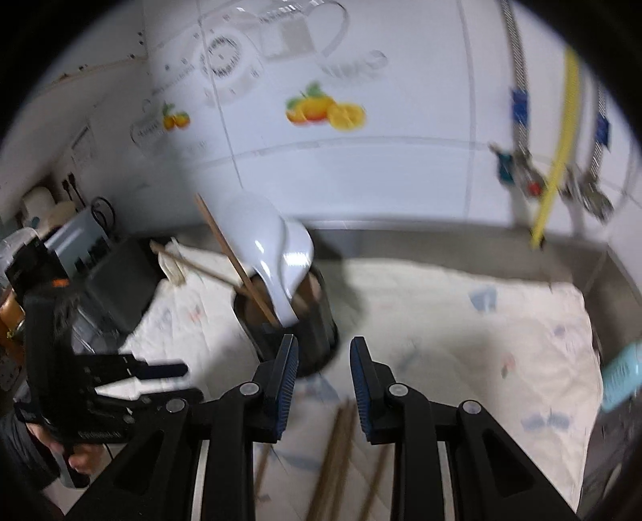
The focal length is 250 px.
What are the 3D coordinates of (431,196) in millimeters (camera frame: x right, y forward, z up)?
(146, 294, 108)

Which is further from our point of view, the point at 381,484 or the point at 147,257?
the point at 147,257

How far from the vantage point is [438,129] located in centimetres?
23.2

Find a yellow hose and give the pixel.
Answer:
(557, 160)

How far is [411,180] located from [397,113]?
0.297 feet

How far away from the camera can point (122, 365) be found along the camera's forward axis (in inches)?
6.56

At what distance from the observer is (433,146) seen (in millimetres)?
248

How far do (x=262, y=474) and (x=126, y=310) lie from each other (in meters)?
0.402

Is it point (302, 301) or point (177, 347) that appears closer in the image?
point (302, 301)

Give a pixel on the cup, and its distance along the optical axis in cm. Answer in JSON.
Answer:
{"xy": [305, 332], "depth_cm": 24.2}

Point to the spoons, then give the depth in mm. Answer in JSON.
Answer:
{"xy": [277, 256], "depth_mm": 266}

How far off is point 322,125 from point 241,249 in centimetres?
18.3

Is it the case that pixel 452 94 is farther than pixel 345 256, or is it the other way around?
pixel 345 256

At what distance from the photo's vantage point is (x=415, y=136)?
0.809 ft

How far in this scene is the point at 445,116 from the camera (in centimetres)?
21.7

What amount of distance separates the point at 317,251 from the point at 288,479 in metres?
0.313

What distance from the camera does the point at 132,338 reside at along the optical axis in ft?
1.230

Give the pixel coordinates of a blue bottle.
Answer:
[622, 376]

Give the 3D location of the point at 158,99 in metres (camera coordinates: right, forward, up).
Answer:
(-0.274, 0.259, 0.297)

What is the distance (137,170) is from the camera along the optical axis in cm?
37.0

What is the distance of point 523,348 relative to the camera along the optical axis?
242 millimetres
